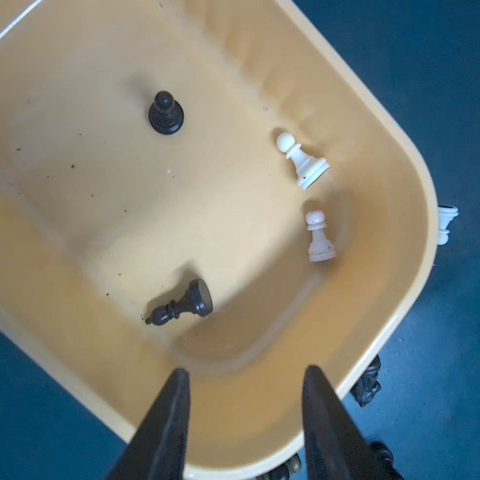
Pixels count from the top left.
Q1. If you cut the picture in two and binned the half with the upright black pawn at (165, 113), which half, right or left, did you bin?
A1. left

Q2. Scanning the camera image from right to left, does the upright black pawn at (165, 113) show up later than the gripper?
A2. yes

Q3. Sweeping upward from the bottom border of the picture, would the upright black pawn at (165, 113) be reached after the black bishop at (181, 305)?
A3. yes

